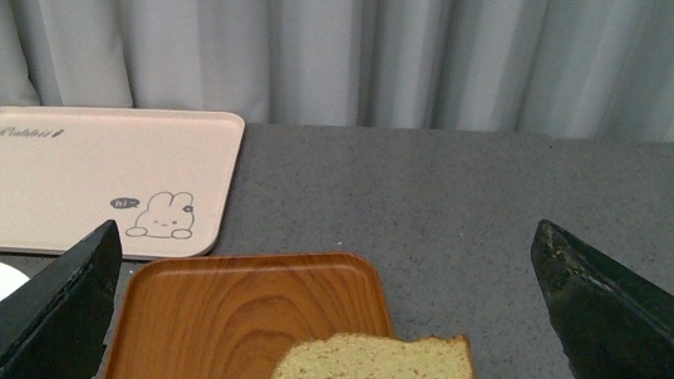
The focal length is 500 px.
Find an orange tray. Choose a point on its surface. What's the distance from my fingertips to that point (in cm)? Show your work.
Where the fingertips would meet: at (314, 232), depth: about 10.0 cm
Orange tray: at (231, 316), depth: about 41.8 cm
Ahead = object depth - fingertip depth = 41.8 - 10.0 = 31.8 cm
Right of the fingertips: about -4.5 cm
Down from the fingertips: about 14.3 cm
Total distance = sqrt(ahead^2 + right^2 + down^2) = sqrt(31.8^2 + (-4.5)^2 + 14.3^2) = 35.2 cm
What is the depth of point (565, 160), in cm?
61.3
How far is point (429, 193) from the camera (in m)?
0.56
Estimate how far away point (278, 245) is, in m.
0.49
